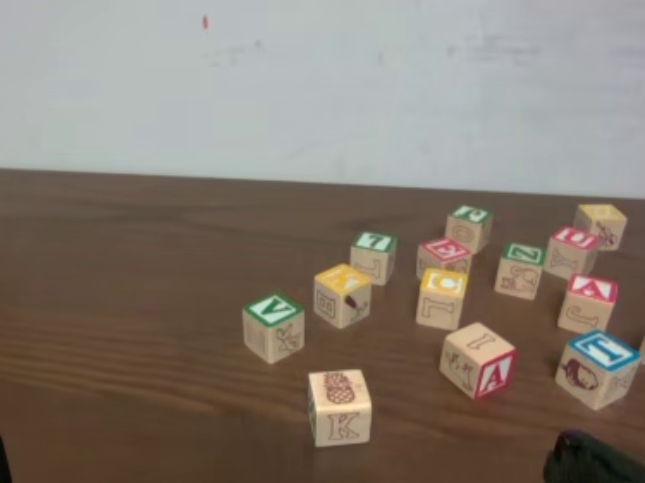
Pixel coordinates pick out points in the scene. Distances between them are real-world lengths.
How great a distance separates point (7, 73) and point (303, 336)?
19.23 inches

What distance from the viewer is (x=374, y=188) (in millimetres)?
618

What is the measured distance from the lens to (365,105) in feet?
1.934

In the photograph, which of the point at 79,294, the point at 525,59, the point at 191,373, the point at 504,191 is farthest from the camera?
the point at 504,191

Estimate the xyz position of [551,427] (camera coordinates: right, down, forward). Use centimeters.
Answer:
(12.9, 10.6, 32.5)

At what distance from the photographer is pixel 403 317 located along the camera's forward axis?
0.412 meters

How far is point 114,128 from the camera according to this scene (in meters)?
0.628

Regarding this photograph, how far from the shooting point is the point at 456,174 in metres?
0.616

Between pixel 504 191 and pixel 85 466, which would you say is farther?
pixel 504 191

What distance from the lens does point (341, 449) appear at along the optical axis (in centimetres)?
30.4

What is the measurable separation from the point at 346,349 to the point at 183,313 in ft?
0.411

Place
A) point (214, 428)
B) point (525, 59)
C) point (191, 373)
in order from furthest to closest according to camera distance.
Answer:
point (525, 59), point (191, 373), point (214, 428)

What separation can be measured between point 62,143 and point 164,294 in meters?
0.322

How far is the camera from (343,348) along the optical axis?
380mm

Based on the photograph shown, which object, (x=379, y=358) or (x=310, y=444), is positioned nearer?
(x=310, y=444)

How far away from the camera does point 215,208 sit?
57.0 cm

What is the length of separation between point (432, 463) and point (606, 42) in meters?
0.435

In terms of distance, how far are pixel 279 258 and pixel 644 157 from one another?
38.5 cm

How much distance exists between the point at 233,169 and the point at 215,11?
0.549 ft

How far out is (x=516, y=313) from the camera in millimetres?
420

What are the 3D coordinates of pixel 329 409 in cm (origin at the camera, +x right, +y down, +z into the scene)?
(0.3, 8.8, 29.0)

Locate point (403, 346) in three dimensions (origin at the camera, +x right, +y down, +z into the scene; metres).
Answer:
(0.054, 0.072, 0.384)

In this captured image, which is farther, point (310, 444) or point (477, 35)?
point (477, 35)
